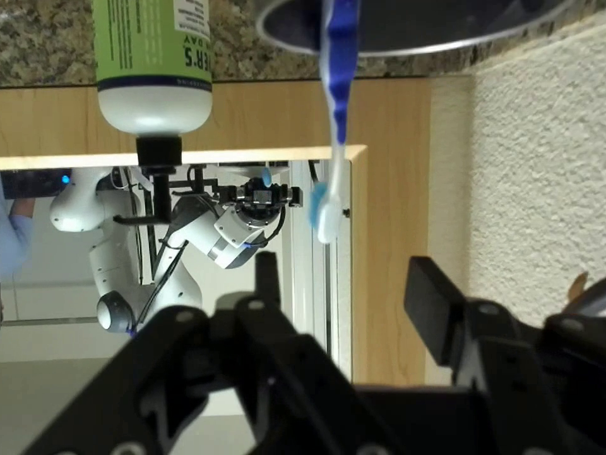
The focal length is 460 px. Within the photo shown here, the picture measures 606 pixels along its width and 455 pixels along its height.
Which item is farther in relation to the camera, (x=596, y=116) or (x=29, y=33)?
(x=29, y=33)

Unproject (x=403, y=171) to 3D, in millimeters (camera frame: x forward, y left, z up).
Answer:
(413, -86, 49)

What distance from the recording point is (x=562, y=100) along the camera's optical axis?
30.3cm

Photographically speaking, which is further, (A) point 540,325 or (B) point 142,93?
(A) point 540,325

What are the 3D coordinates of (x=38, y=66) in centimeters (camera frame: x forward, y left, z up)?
(36.6, 21.7, 13.3)

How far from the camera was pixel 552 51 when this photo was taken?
311 mm

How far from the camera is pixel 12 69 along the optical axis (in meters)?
0.364

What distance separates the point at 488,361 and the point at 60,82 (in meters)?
0.391

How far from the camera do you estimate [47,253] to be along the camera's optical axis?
312.4cm

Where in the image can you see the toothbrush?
[342,56]

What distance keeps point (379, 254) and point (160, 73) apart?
251mm

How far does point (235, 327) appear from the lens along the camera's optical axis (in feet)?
0.396

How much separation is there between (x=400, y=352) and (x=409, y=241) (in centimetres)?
10.3

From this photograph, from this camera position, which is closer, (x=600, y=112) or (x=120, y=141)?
(x=600, y=112)

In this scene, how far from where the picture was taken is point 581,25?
28.0 centimetres

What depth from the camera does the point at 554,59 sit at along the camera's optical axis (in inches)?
12.15

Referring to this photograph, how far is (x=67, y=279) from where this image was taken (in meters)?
3.168
